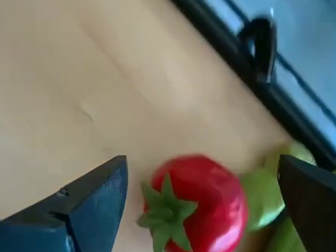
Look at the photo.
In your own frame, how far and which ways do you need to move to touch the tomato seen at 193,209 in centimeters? 0.0 left, then 4.3 down, then 2.7 forward
